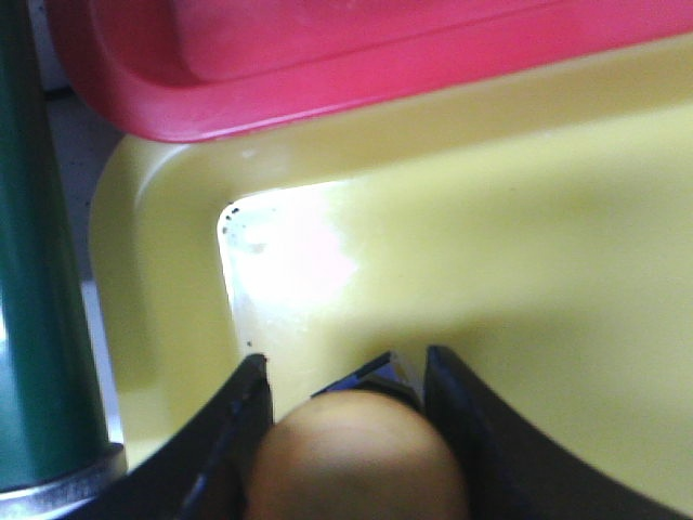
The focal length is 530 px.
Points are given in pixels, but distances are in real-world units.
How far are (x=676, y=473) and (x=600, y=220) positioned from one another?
7.7cm

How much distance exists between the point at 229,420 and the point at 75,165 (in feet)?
0.377

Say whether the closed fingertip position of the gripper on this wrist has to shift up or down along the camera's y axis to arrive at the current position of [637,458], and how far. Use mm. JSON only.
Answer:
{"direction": "down", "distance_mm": 30}

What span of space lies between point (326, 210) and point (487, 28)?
6.8 cm

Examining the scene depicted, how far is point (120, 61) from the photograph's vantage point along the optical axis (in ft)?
0.461

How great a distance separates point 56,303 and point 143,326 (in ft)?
0.115

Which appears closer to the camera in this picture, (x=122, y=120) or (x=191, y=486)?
(x=191, y=486)

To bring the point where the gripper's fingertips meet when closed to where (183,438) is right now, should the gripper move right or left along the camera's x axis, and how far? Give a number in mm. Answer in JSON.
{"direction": "left", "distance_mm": 27}

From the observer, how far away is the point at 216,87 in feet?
0.460

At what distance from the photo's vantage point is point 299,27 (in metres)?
0.167

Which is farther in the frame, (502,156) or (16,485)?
(502,156)

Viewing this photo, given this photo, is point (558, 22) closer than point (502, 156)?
Yes

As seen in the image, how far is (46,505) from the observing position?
0.328ft

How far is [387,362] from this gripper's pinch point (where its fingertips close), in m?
0.046

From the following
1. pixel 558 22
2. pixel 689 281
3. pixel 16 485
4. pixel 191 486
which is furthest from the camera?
pixel 689 281

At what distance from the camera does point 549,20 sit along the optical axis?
0.430 feet

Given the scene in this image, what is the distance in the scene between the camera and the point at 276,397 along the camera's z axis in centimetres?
16.7

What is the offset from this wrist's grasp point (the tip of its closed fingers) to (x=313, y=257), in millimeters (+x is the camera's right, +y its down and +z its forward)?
(-12, -29, 50)

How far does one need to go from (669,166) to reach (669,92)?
0.072 ft

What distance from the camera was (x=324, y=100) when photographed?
0.136 meters

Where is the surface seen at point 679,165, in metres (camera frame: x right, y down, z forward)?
(0.099, -0.024, 0.158)

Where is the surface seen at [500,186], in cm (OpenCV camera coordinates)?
(4.8, -1.8, 16.2)

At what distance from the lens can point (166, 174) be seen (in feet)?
0.467

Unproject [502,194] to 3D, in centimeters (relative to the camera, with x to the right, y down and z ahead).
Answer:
(4.9, -1.6, 16.2)

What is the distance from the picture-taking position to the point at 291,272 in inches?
6.59

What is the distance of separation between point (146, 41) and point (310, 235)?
0.072 meters

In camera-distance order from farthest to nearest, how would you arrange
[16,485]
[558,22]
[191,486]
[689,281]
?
[689,281], [558,22], [16,485], [191,486]
